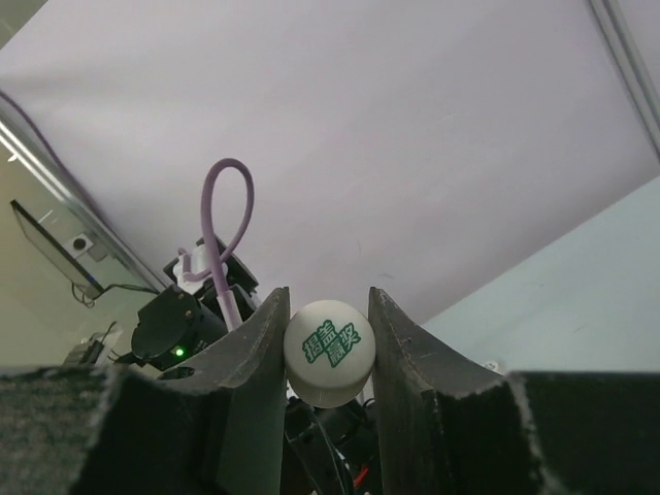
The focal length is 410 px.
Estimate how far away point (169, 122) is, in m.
0.797
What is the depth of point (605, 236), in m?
0.738
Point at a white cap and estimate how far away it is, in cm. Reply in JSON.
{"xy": [328, 335], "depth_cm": 12.1}
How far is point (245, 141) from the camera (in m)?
0.810
